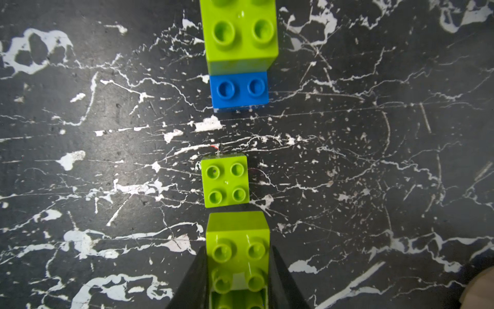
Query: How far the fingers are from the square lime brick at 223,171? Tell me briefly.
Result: About 1.9 inches from the square lime brick at 223,171.
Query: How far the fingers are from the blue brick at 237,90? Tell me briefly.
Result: About 3.3 inches from the blue brick at 237,90.
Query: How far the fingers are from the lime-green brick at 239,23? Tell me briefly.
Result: About 4.1 inches from the lime-green brick at 239,23.
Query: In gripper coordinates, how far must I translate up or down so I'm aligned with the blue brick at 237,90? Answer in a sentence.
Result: The up/down move of the end effector in its own frame that lines it up with the blue brick at 237,90 is 3.0 inches up.
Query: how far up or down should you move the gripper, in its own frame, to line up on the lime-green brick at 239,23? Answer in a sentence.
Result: The up/down move of the end effector in its own frame that lines it up with the lime-green brick at 239,23 is 4.0 inches up.
